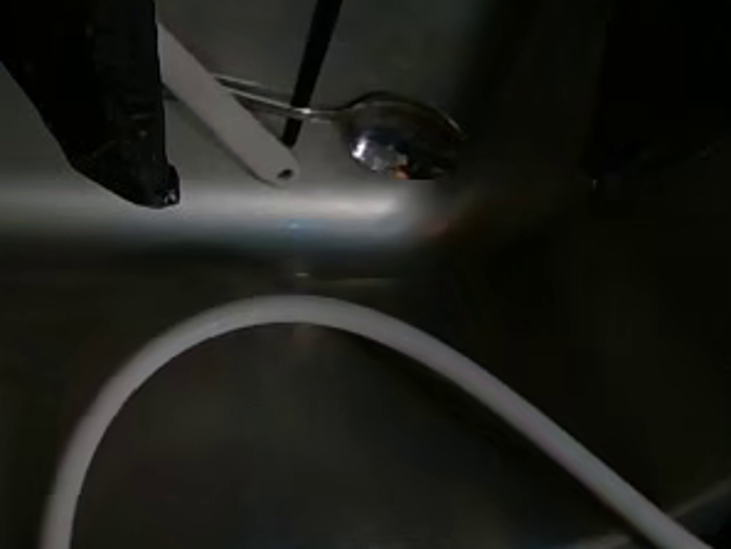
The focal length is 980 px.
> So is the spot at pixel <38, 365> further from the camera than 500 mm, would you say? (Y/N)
N
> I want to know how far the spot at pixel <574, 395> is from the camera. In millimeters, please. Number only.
394
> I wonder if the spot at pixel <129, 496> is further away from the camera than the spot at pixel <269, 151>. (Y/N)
N
